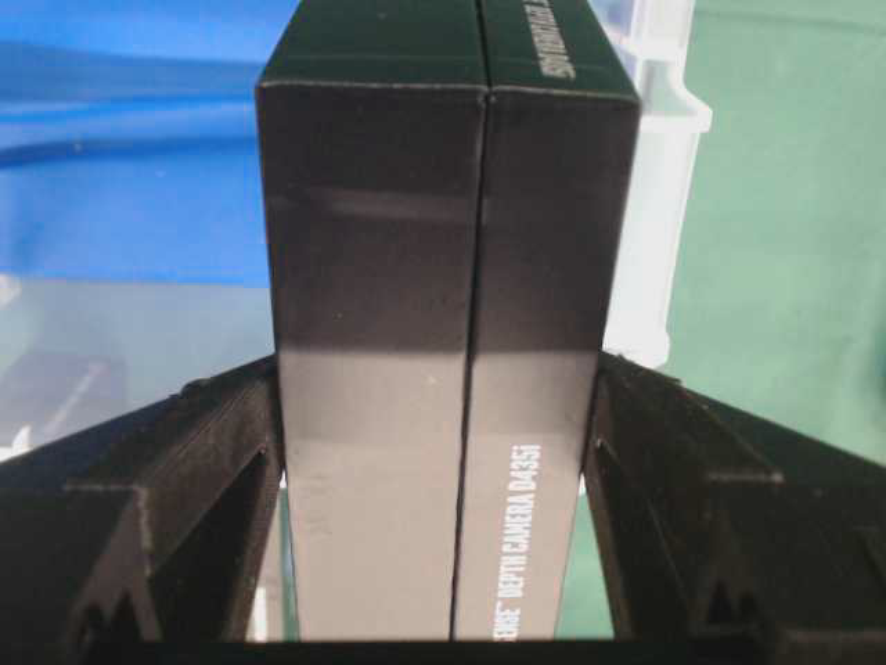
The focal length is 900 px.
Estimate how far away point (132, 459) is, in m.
0.102
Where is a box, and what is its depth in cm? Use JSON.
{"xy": [443, 207], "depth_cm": 12.7}
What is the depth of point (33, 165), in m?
0.405
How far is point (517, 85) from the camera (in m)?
0.118
